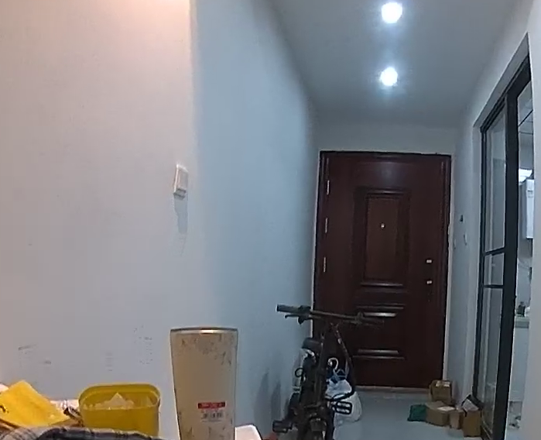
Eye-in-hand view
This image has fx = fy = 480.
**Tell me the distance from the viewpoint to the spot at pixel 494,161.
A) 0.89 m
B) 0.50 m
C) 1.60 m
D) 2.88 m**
D)

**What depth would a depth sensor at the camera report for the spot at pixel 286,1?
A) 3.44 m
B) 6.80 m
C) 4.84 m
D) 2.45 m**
D)

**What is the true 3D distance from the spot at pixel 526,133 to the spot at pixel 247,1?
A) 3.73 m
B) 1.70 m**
B)

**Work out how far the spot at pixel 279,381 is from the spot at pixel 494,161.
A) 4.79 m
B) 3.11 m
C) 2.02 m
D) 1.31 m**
C)

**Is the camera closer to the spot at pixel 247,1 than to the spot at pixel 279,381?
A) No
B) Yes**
B)

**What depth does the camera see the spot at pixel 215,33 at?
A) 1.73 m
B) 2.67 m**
A)

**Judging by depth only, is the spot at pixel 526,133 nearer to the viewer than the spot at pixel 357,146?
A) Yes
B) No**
A)

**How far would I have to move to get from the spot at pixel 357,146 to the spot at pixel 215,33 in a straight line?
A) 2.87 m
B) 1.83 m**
A)

